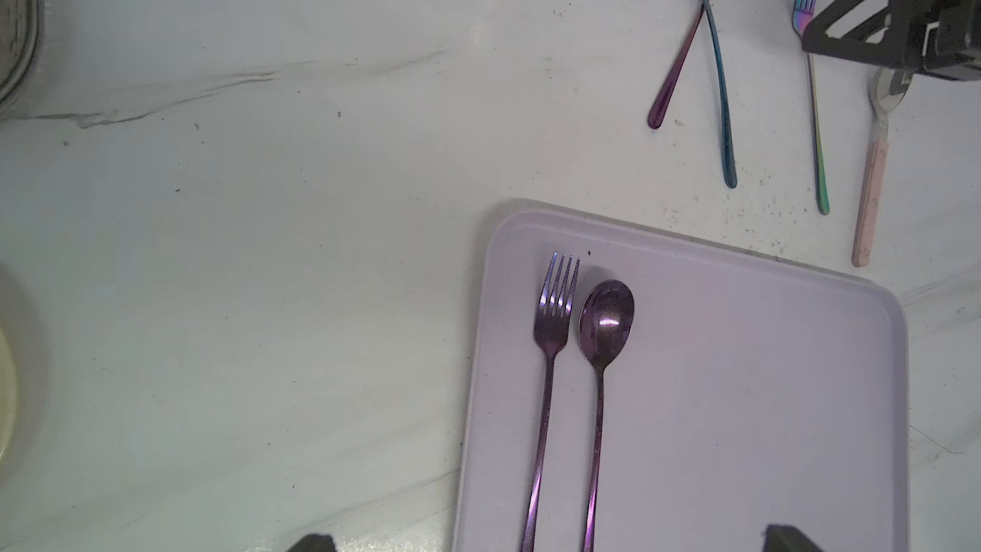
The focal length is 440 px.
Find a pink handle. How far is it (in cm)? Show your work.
Location: (871, 187)
Opposite edges: (859, 267), (879, 140)
Apparent size = √((879 − 859)² + (267 − 140)²) = 129 px
True size ≈ 12.1 cm
Depth = focal length × true size / apparent size = 440 × 12.1 / 129 = 41.3 cm
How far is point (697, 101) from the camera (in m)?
0.346
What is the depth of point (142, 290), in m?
0.221
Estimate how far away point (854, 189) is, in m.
0.396
